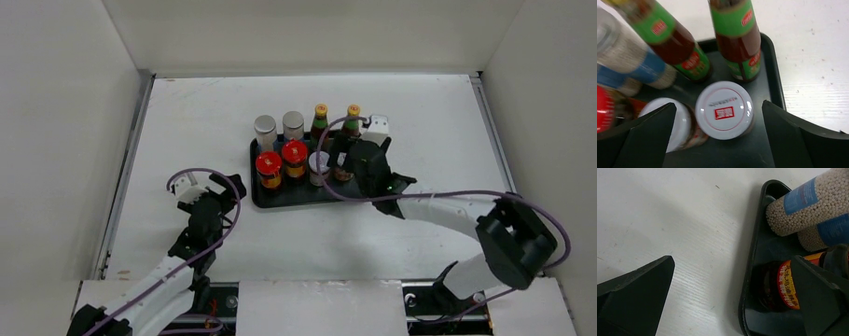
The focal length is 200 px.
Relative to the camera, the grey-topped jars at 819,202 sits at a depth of 10 inches.
